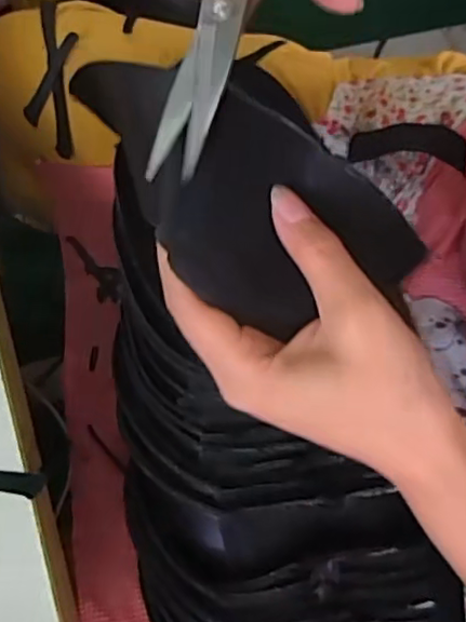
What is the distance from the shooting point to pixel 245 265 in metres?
0.248

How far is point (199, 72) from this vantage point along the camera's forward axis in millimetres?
233

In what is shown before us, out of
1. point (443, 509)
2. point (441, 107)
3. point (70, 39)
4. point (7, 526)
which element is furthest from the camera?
point (441, 107)

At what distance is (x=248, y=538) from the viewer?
33.8cm

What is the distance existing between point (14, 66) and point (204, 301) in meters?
0.267

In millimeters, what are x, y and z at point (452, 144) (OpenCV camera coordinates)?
(140, -107, 415)

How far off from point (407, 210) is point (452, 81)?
0.342 feet

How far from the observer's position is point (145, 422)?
353mm

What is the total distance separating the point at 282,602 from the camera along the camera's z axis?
316mm

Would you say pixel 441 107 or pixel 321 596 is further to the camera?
pixel 441 107

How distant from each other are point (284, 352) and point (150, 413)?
133 millimetres

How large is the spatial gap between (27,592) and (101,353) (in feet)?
0.733

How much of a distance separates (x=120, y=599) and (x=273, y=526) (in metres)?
0.097

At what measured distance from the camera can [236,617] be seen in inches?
12.40

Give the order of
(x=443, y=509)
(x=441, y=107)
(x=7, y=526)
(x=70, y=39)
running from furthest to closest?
(x=441, y=107), (x=70, y=39), (x=7, y=526), (x=443, y=509)

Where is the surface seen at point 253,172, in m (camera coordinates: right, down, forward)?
(0.008, -0.053, 0.245)

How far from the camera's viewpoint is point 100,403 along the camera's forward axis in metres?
0.497

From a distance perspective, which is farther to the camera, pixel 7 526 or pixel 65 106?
pixel 65 106

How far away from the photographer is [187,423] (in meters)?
0.342

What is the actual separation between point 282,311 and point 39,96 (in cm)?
24.8

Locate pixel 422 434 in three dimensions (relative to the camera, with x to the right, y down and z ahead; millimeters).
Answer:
(65, 42, 238)

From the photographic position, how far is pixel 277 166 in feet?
0.813

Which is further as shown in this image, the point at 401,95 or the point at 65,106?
the point at 401,95
